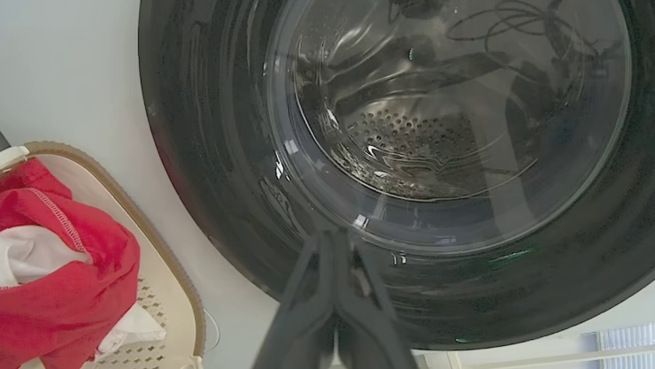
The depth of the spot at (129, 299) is 15.4 inches.
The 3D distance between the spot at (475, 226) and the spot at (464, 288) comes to 2.3 inches.
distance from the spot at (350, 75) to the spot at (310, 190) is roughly 4.7 inches
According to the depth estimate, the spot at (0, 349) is 13.3 inches from the camera.
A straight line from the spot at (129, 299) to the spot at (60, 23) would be 9.8 inches long.
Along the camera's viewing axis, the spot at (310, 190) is 16.7 inches out.
